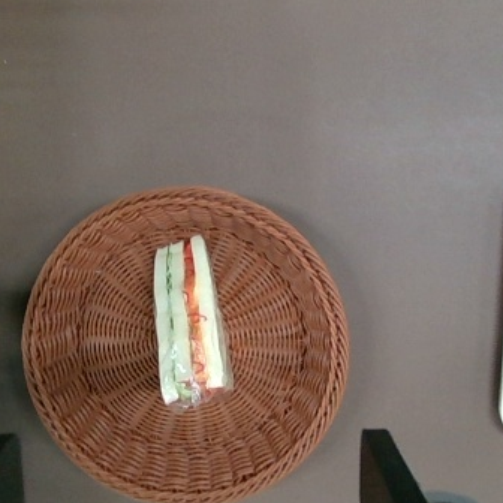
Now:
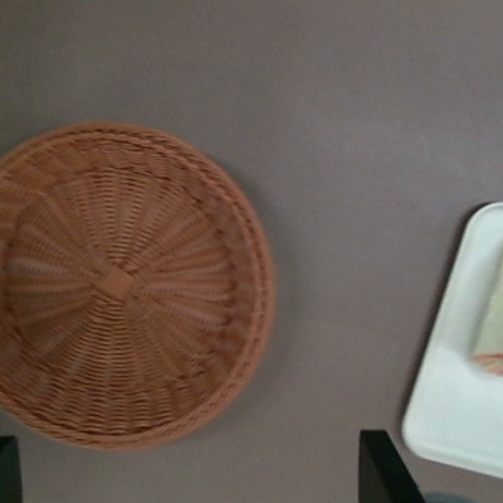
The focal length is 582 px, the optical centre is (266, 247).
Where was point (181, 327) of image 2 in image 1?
[260, 368]
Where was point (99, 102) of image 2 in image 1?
[132, 171]
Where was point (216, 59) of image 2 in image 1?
[233, 103]
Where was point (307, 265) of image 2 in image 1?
[368, 279]
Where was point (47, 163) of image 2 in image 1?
[98, 242]
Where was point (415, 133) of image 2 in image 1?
[442, 127]
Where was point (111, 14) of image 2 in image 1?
[124, 86]
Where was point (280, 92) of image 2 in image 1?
[302, 119]
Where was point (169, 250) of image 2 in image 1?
[232, 297]
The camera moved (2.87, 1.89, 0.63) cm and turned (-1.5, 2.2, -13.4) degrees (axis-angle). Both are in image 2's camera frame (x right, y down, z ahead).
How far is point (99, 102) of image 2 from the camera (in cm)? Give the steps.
In image 1: (132, 171)
Lens distortion: small
With the camera's turn undone = (132, 171) rotated by (1.5, -2.2, 13.4) degrees = (131, 123)
Shift in x = 131 - 99 = 32 px
Pixels from centre = 131 - 266 = -135 px
Depth = (focal length * move right - pixels from centre * move ahead) / shift = (582 * 2.87 - (-135) * 0.63) / 32 = (1670.34 - (-85.05)) / 32 = 1755.39 / 32 = 54.9 cm
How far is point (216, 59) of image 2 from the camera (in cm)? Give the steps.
In image 1: (233, 103)
Lens distortion: small
With the camera's turn undone = (233, 103) rotated by (1.5, -2.2, 13.4) degrees = (247, 80)
Shift in x = 247 - 216 = 31 px
Pixels from centre = 247 - 266 = -19 px
Depth = (focal length * move right - pixels from centre * move ahead) / shift = (582 * 2.87 - (-19) * 0.63) / 31 = (1670.34 - (-11.97)) / 31 = 1682.31 / 31 = 54.3 cm
